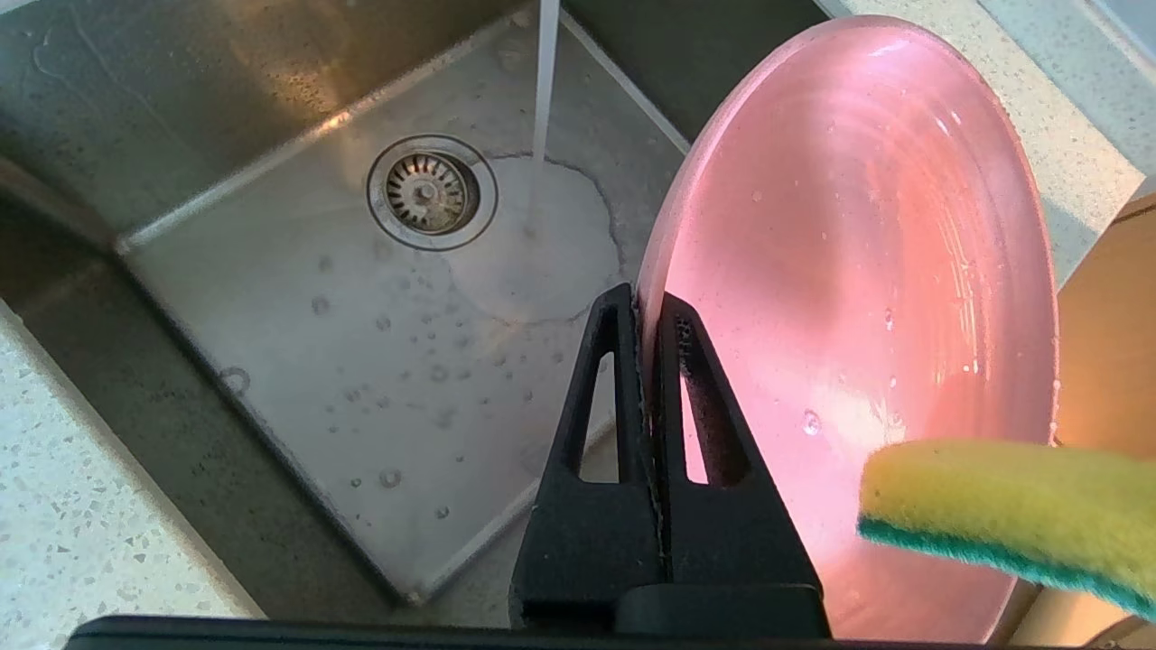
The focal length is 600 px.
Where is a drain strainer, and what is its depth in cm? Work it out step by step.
Position in the image: (431, 188)
Edges: (367, 193), (496, 193)
Size in pixels = 496 - 367 = 129 px
Actual size ≈ 11.7 cm
Depth = focal length × actual size / size in pixels = 600 × 11.7 / 129 = 54.4 cm
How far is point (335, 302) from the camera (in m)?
0.506
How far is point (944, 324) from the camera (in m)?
0.226
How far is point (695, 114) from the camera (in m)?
0.572
